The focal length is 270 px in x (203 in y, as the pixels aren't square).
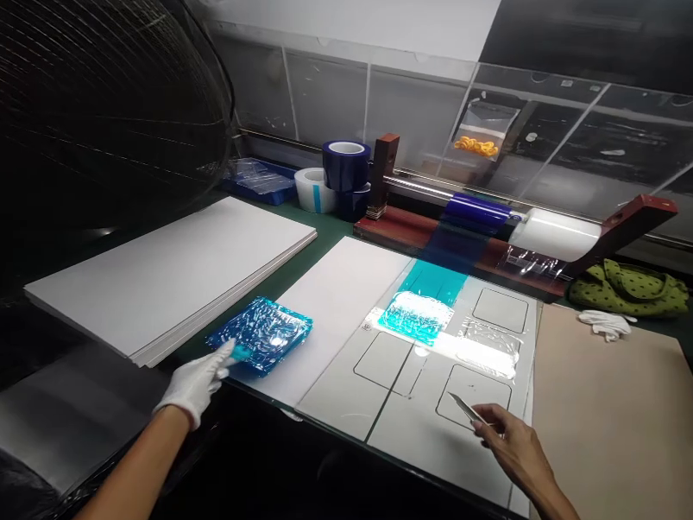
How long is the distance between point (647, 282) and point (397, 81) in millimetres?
881

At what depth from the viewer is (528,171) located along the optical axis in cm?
55.2

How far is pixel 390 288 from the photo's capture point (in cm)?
63.6

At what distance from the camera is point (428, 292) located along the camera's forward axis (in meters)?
0.63

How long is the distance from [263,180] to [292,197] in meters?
0.10

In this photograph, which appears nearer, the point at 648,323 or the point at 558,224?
the point at 558,224

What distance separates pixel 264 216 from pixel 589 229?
77.3 cm

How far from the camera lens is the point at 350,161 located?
2.205 ft

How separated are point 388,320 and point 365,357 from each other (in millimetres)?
104

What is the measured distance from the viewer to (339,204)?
80.7 cm

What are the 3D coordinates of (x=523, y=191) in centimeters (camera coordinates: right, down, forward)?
(43.5, -22.2, 60.2)

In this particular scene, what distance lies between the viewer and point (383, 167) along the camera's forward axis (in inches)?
22.83

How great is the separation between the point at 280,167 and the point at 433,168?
515 mm

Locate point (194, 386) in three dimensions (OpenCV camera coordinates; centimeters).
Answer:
(-19.0, 21.2, 37.3)

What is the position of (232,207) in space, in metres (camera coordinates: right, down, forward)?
(-0.311, -0.194, 0.786)

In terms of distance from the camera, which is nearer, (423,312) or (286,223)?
(423,312)

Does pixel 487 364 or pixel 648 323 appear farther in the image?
pixel 648 323

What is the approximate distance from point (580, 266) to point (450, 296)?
0.978ft

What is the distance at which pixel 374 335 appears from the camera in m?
0.55

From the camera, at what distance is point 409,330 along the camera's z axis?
552 mm

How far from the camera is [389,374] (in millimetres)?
498
